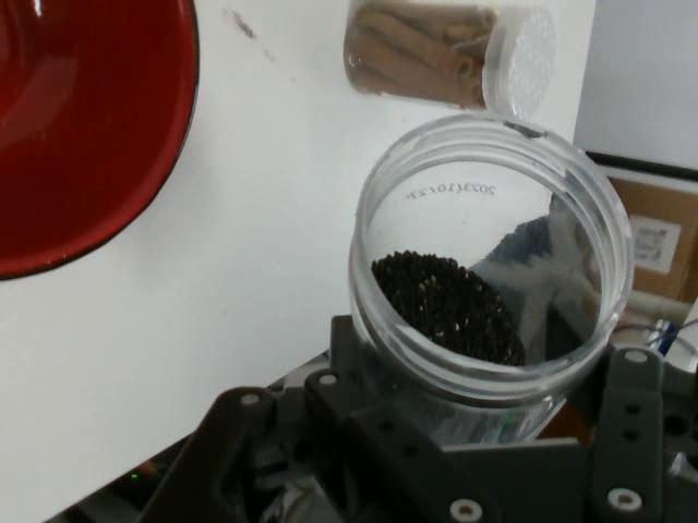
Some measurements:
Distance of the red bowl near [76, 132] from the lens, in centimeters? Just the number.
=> 27.4
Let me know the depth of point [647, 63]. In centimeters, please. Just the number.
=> 101.0
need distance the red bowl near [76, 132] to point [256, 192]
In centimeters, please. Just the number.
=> 14.2
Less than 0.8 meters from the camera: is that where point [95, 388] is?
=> Yes.
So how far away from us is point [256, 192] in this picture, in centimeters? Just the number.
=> 40.4
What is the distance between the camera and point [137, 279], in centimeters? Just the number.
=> 35.1
